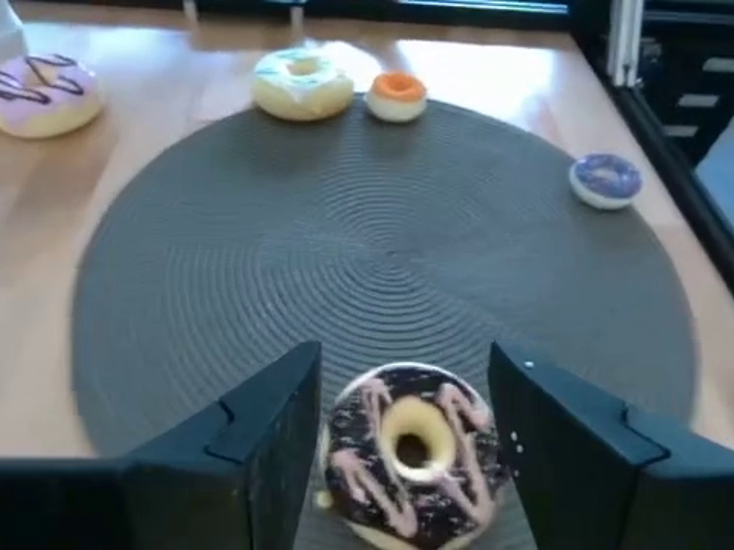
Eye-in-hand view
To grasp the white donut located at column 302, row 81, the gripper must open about 3.2 in.
